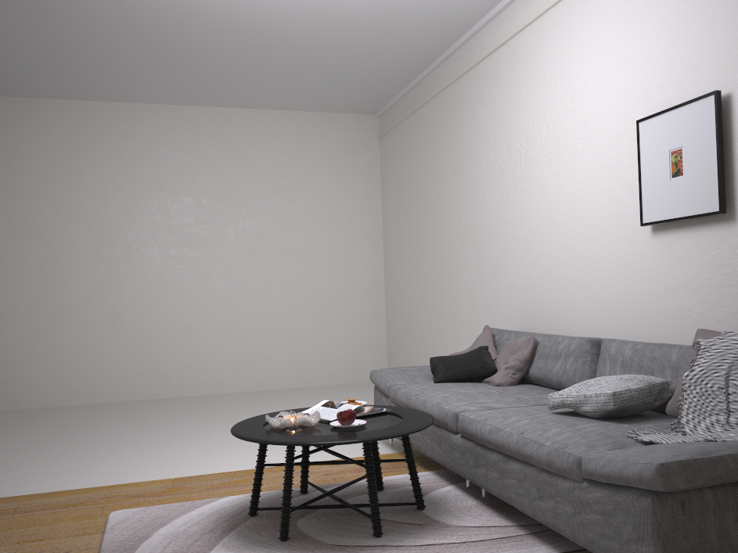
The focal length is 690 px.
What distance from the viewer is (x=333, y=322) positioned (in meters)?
8.17

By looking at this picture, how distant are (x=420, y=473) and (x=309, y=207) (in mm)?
4766

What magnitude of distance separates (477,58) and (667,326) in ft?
9.88

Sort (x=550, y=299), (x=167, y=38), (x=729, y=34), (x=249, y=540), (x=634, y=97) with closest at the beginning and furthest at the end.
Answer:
(x=249, y=540), (x=729, y=34), (x=634, y=97), (x=550, y=299), (x=167, y=38)

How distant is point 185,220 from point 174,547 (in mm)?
5289

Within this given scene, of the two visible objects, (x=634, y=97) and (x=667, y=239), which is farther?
(x=634, y=97)

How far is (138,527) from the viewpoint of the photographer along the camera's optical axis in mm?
3173

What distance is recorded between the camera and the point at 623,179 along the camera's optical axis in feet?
12.9

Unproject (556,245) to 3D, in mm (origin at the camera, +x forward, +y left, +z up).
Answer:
(4637, -1268, 206)

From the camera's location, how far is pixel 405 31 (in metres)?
5.77

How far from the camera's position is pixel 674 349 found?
3153 mm

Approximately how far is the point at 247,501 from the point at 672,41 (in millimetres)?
3196

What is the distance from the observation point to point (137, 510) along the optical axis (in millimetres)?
3440

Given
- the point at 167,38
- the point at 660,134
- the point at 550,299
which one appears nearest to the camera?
the point at 660,134

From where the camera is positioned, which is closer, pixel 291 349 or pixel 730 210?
pixel 730 210

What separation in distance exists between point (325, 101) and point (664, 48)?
471cm

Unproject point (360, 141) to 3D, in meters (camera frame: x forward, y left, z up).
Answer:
(8.34, 0.10, 1.62)

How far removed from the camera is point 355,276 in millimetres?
8257

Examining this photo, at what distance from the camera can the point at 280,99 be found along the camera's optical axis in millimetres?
7657

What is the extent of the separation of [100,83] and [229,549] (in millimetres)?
5488

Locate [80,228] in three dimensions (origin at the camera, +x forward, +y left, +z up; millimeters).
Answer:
(7442, 3041, 502)

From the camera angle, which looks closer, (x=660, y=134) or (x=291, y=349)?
(x=660, y=134)

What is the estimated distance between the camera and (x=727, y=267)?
10.5 ft
